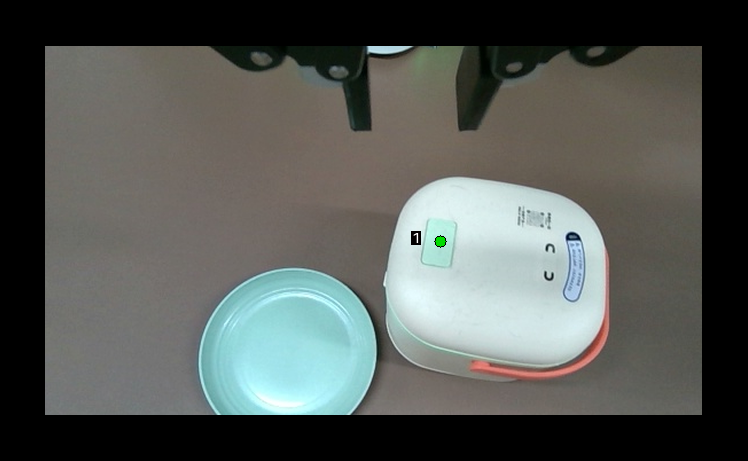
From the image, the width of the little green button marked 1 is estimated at 2.5 cm.
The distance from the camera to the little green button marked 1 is 37.2 cm.
